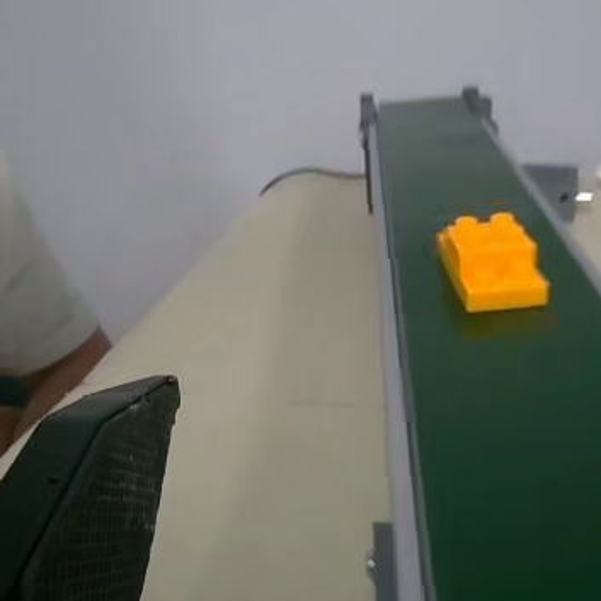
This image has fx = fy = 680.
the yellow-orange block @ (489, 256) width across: 35 mm
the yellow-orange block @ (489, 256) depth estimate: 273 mm
